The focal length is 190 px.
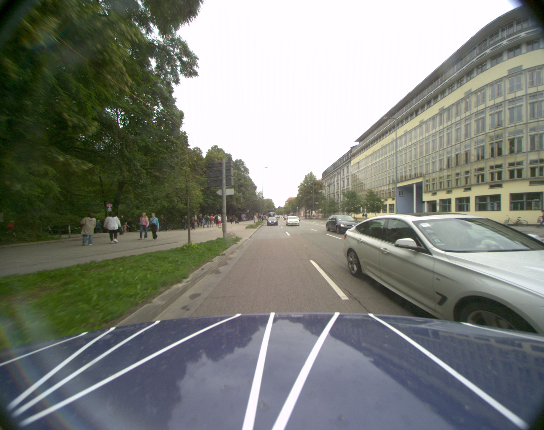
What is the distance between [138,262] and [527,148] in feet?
116

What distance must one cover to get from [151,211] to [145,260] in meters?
18.8

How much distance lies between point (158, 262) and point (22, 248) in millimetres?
8832

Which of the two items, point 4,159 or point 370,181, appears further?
point 370,181

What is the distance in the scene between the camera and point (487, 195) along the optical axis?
74.9 feet

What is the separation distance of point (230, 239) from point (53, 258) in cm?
716

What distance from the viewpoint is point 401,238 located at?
4460 millimetres

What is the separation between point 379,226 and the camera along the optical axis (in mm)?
4134

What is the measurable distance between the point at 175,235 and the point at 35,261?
377 inches

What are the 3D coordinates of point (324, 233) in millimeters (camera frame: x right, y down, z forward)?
(4227, 1373, 15704)

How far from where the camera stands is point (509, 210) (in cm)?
2137

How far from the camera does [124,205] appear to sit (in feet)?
146

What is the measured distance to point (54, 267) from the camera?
5899 millimetres

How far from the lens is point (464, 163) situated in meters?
25.3

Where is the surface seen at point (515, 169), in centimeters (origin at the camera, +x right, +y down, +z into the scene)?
(2633, -511, 2077)

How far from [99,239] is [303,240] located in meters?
14.0

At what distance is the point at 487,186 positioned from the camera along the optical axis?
2278cm

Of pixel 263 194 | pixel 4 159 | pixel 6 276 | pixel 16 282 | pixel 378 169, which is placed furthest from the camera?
pixel 378 169

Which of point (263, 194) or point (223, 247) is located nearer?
point (223, 247)

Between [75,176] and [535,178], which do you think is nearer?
[75,176]

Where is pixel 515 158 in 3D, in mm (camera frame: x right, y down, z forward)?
(26361, -6346, 20790)

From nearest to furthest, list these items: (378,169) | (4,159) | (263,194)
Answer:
(4,159), (263,194), (378,169)

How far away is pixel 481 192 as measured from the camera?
23279mm
